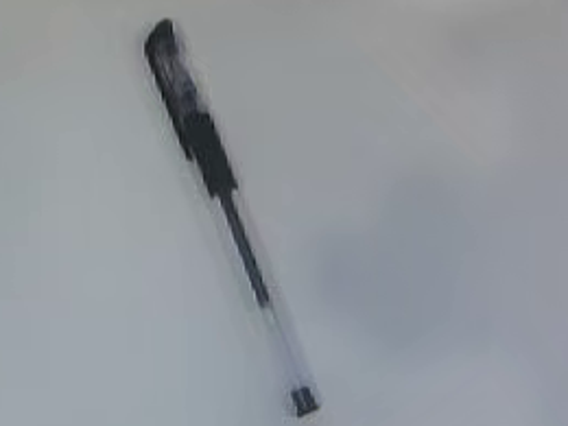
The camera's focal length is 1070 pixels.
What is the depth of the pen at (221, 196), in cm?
38.2
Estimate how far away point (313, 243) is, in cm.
38.1
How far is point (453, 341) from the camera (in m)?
0.381
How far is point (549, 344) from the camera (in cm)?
38.7
